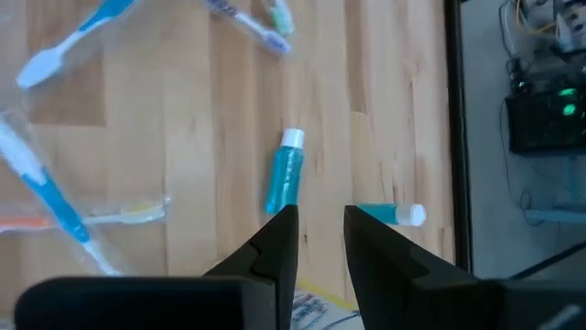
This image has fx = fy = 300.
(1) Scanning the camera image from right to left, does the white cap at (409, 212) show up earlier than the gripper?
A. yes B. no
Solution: A.
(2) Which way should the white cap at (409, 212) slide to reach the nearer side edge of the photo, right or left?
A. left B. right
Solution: B.
